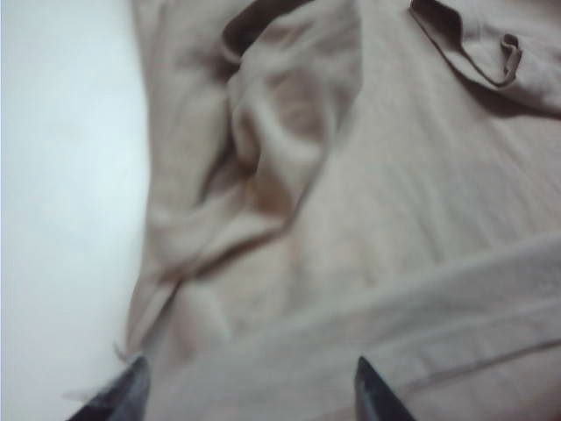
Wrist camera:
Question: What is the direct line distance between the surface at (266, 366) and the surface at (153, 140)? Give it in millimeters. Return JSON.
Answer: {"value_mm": 136}

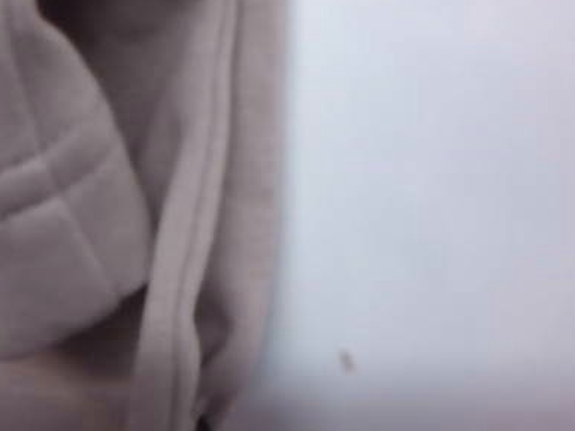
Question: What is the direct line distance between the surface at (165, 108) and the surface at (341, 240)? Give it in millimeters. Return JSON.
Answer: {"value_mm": 37}

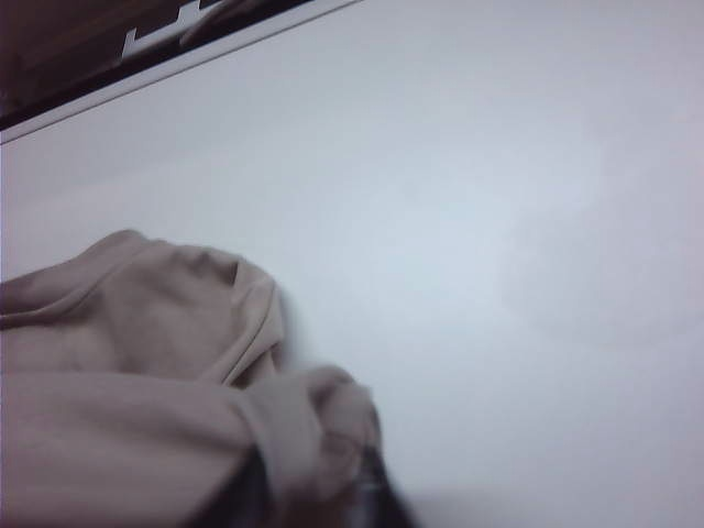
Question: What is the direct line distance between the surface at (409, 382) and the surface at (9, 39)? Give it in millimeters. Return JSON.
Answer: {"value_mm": 488}

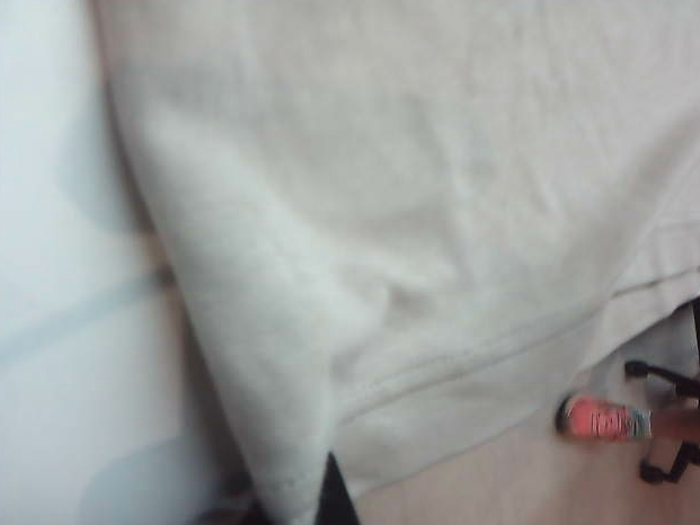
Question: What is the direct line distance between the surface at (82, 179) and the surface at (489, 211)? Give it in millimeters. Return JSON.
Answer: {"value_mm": 100}

